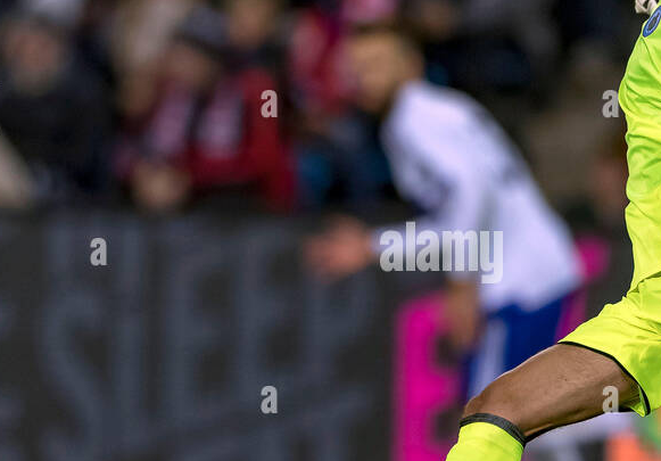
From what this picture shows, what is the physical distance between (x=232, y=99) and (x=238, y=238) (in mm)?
1302

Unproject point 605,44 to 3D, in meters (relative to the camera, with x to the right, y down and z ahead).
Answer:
(1.72, -1.16, 16.01)

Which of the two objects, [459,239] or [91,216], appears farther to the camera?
[91,216]

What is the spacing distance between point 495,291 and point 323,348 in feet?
8.29

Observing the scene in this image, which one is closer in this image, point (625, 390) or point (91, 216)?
point (625, 390)

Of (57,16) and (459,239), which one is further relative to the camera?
(57,16)

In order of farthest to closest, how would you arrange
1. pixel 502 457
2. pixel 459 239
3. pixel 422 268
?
pixel 422 268, pixel 459 239, pixel 502 457

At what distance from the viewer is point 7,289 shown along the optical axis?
14.8m

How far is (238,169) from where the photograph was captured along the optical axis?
15.4 metres

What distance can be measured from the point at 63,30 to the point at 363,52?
528 centimetres

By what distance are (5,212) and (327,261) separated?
1961mm

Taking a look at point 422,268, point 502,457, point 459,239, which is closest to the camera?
point 502,457

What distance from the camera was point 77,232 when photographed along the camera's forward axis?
48.5 ft

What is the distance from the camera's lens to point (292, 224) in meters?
14.5

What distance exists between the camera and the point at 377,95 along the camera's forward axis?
11.4m

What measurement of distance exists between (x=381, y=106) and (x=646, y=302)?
3960 millimetres

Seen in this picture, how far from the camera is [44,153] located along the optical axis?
52.6ft

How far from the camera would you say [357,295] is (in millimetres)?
14377

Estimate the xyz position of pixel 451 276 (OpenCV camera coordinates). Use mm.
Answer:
(590, 222, 12563)

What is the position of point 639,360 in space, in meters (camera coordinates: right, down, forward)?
(0.91, 0.38, 7.53)

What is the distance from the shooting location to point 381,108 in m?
11.4

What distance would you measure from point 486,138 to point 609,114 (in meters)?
3.98

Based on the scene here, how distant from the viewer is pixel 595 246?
14149mm
